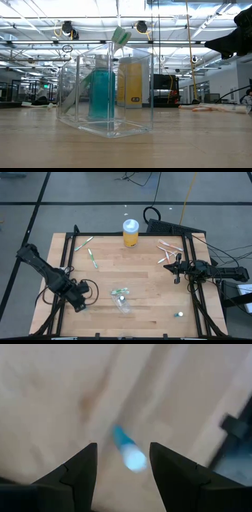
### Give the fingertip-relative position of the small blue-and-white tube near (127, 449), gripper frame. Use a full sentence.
The fingertips will meet the small blue-and-white tube near (127, 449) after a gripper-frame move of 0.5 inches to the right, 1.6 inches down and 2.7 inches forward.

